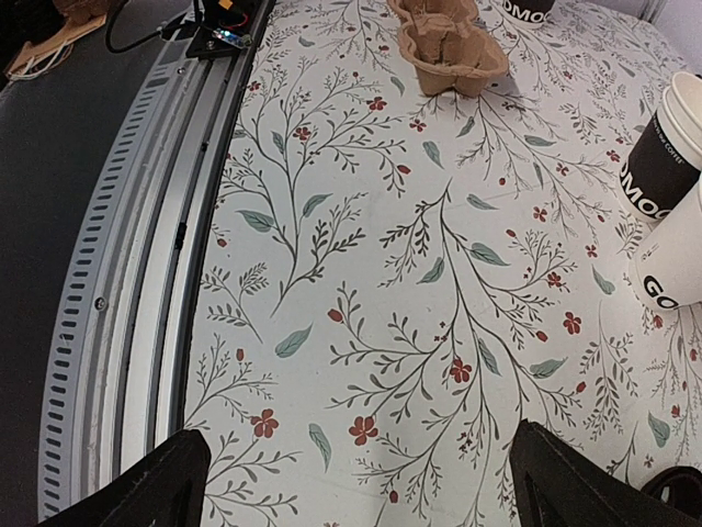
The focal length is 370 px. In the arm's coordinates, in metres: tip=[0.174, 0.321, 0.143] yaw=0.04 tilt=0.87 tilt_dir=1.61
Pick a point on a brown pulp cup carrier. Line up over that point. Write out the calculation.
Brown pulp cup carrier: pixel (459, 57)
Going straight down, the gripper lands at: (357, 436)
Error right in the picture ≈ 0.116 m
Error up in the picture ≈ 0.349 m
Picture right, in the arm's axes = (cos(yaw), sin(yaw)) = (cos(0.04), sin(0.04)) = (0.999, 0.040)
Picture up, in the arm's axes = (-sin(yaw), cos(yaw)) = (-0.040, 0.999)
Move = error right · picture right + error up · picture up = 0.116 · (0.999, 0.040) + 0.349 · (-0.040, 0.999) = (0.102, 0.353) m
Goal = tip + move = (0.174, 0.321) + (0.102, 0.353) = (0.276, 0.674) m
Distance to move = √(0.102² + 0.353²) = 0.367 m
Lined up already (within 0.02 m)? 0.367 ≥ 0.02, so no
